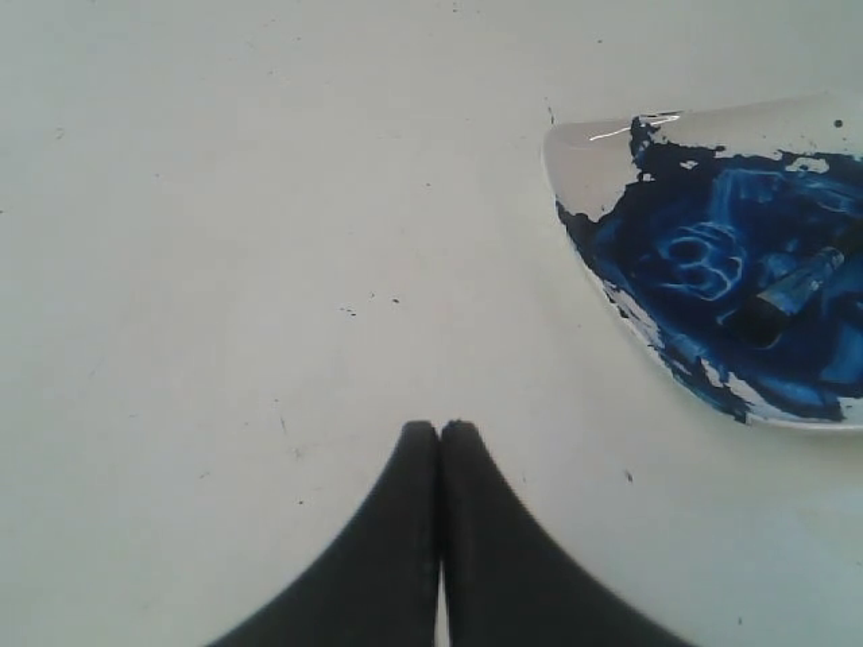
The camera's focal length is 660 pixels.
### left or right to line up w/ the black-handled brush near (765, 316)?
Right

### Along the line the hand is pointing, how far ahead of the fingertips does the black-handled brush near (765, 316) lie?
7.6 inches

